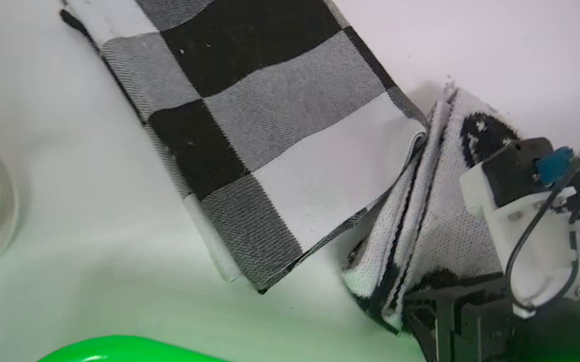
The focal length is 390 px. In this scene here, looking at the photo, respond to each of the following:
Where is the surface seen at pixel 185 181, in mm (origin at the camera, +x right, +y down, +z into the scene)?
(-85, 2, 318)

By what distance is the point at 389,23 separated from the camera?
18.18 inches

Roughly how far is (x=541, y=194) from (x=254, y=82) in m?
0.241

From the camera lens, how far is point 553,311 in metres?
0.209

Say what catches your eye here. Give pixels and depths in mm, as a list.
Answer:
- folded black-and-white knitted scarf [422, 202]: 345 mm

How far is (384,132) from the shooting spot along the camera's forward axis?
373 mm

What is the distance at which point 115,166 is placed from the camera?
333 millimetres

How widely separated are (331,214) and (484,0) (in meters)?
0.353

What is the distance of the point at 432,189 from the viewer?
1.139 feet

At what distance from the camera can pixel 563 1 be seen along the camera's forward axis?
0.539 meters

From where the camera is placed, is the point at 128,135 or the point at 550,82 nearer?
the point at 128,135

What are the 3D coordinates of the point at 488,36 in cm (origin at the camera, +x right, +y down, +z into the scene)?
(23.1, -15.4, 48.7)

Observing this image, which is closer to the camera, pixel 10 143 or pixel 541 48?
pixel 10 143

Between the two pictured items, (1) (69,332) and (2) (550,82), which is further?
(2) (550,82)

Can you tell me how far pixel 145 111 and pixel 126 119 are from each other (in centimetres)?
3.1

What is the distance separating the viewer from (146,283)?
299 mm

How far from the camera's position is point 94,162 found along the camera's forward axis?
0.330m

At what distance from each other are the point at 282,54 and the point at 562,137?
32.0 cm
